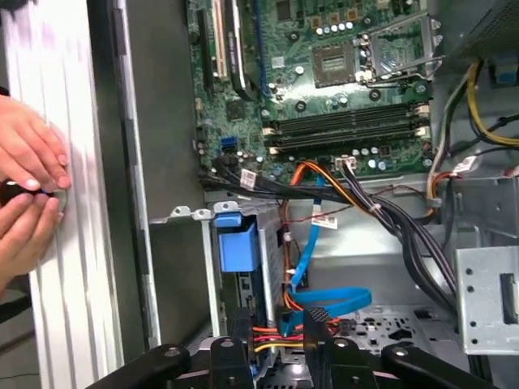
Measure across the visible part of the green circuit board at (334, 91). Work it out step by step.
Actual size ≈ 25.2 cm
Endpoints: (195, 91), (431, 91)
Size in pixels = 431 − 195 = 236 px
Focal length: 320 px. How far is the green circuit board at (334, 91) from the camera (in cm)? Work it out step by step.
Distance = focal length × actual size ÷ size in pixels = 320 × 25.2 ÷ 236 = 34.2 cm
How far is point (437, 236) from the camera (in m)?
0.261
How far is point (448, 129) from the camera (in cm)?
30.8
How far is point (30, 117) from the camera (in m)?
0.428
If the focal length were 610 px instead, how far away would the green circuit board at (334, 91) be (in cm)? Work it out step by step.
Distance = focal length × actual size ÷ size in pixels = 610 × 25.2 ÷ 236 = 65.1 cm
